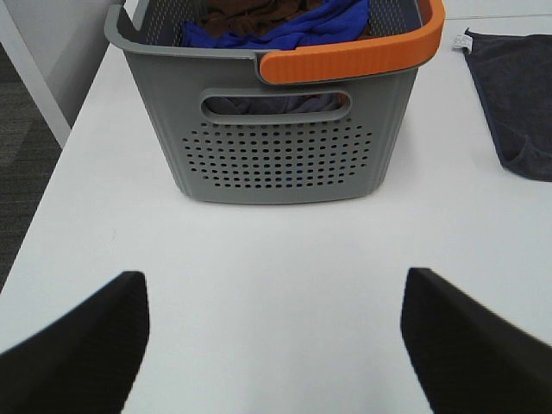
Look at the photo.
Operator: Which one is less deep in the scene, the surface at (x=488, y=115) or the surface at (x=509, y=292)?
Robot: surface at (x=509, y=292)
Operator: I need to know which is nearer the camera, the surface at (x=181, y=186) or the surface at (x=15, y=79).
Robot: surface at (x=181, y=186)
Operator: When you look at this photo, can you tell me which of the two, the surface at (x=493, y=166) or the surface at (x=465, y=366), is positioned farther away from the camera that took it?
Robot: surface at (x=493, y=166)
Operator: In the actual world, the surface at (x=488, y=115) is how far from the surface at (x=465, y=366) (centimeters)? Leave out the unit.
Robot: 51.2
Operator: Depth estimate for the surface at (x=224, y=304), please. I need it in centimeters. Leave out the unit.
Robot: 38.1
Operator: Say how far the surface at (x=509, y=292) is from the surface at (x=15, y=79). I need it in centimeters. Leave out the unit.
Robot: 171.6
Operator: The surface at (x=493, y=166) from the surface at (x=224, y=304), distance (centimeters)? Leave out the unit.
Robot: 32.9
